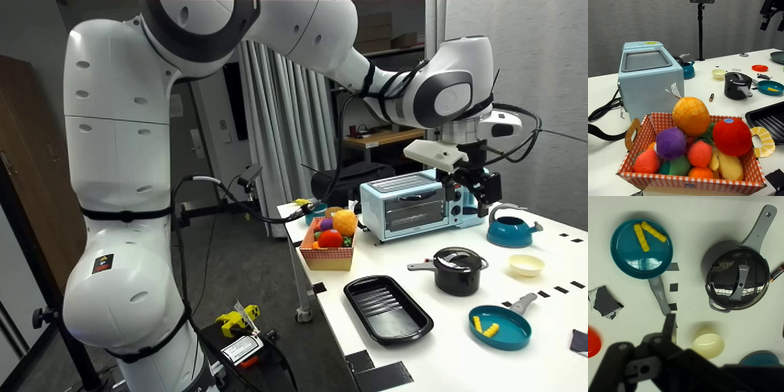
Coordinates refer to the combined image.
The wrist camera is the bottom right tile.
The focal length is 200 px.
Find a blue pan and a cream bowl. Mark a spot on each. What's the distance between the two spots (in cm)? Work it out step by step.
Blue pan: at (625, 250), depth ≈ 38.7 cm
Cream bowl: at (708, 346), depth ≈ 51.6 cm
Offset across the image ≈ 27.9 cm
Depth offset = 51.6 - 38.7 = 12.9 cm
Straight-line distance = sqrt(offset across the image^2 + depth offset^2) = sqrt(27.9^2 + 12.9^2) = 30.7 cm
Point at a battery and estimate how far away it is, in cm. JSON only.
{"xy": [779, 272], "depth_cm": 43.5}
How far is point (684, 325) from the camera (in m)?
0.491
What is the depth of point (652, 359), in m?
0.112
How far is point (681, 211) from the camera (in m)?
0.368
